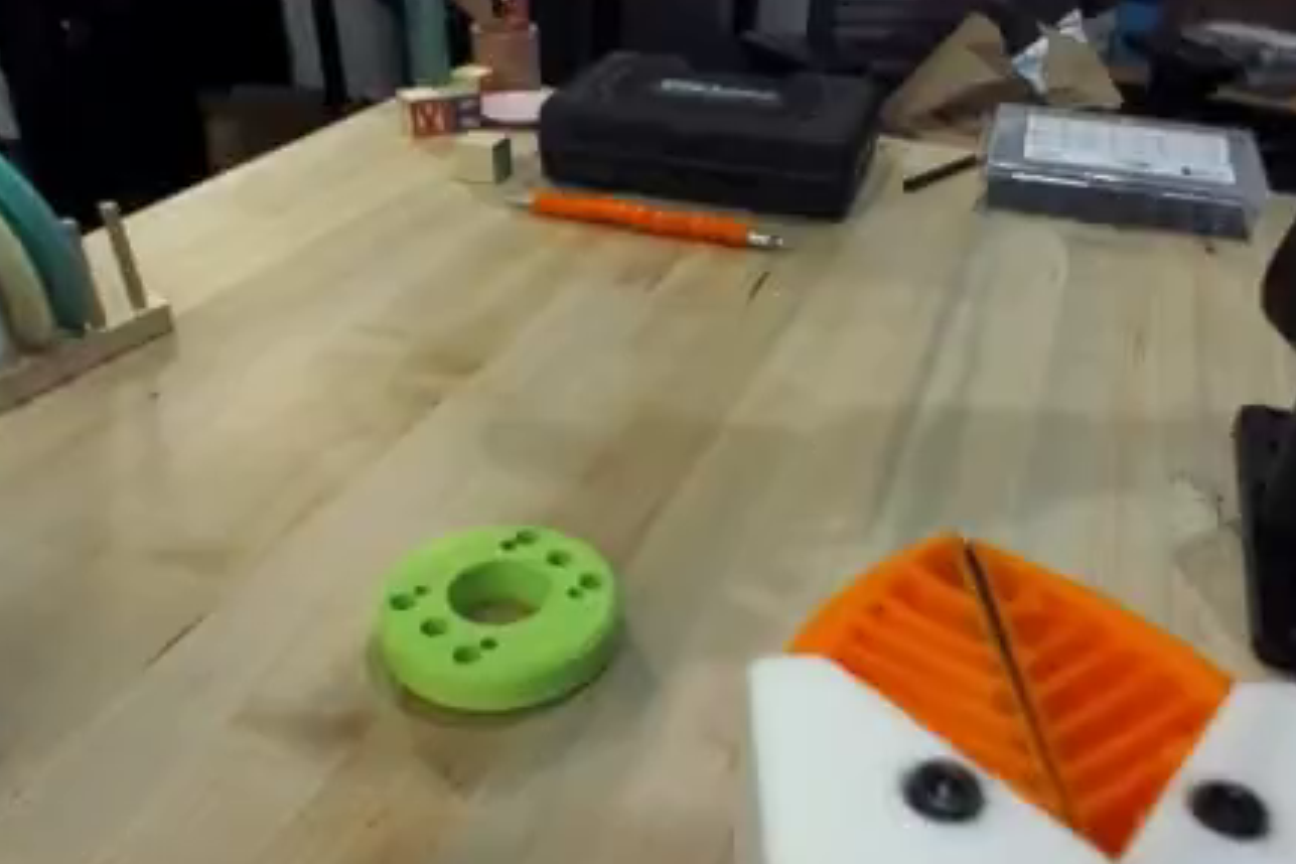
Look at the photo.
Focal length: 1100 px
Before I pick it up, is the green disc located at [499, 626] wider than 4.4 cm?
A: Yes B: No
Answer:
A
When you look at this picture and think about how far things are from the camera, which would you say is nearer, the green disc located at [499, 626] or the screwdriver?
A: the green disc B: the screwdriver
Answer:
A
